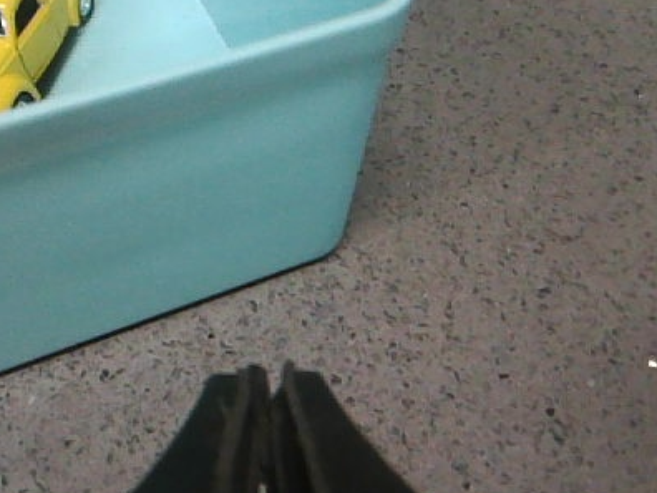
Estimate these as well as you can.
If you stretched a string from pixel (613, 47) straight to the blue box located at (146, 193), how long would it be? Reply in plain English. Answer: Pixel (613, 47) and the blue box located at (146, 193) are 218 millimetres apart.
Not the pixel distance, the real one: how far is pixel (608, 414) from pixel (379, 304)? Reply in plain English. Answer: Between pixel (608, 414) and pixel (379, 304), the distance is 71 millimetres.
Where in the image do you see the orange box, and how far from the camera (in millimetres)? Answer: No orange box in view, so I can't say.
